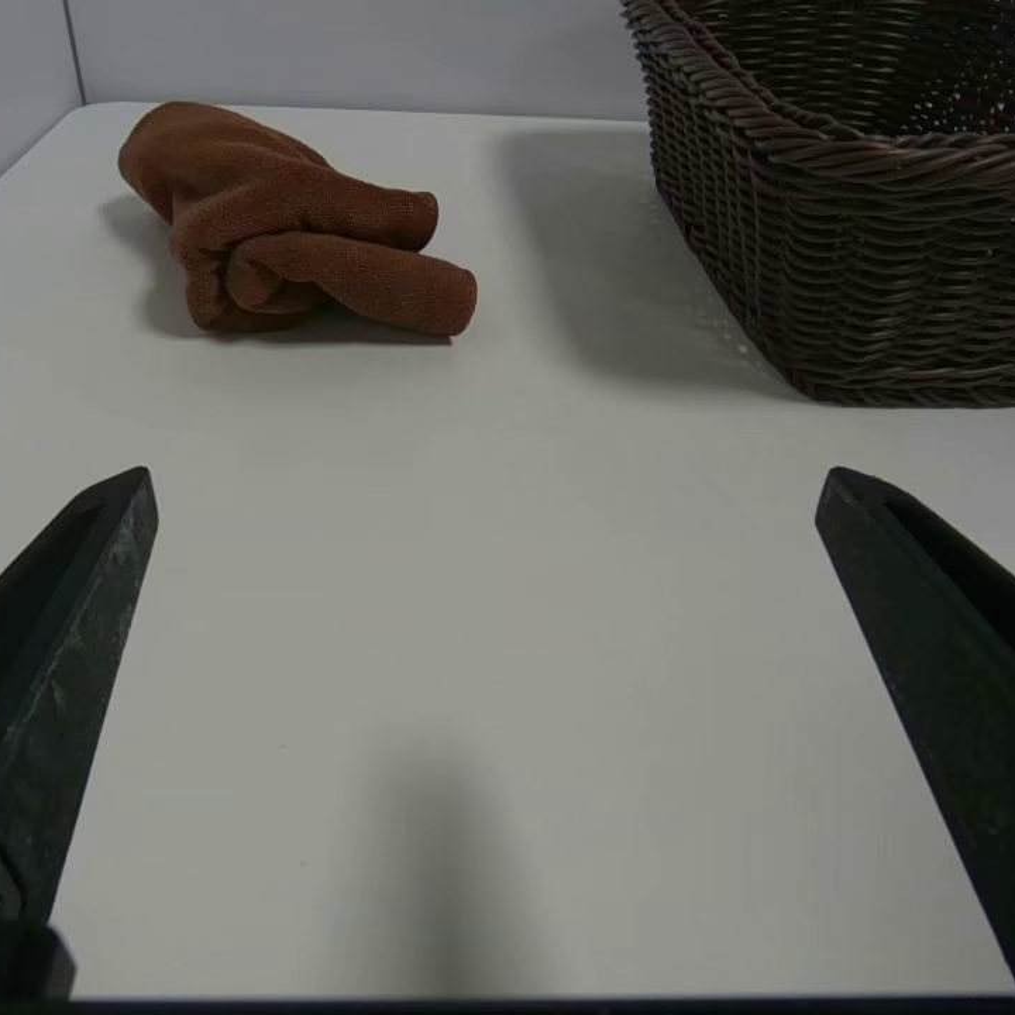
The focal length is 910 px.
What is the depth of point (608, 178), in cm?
50.9
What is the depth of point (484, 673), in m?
0.238
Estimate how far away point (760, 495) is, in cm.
29.5
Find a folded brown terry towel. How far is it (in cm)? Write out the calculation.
Pixel: (293, 224)
Edges: (253, 335), (326, 161)
Size in pixels = sqrt((326 - 253)**2 + (335 - 161)**2) = 189 px
Real size ~ 7.3 cm
Depth = focal length * real size / size in pixels = 910 * 7.3 / 189 = 35.1 cm
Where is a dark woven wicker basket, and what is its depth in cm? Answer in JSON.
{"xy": [948, 267], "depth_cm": 28.1}
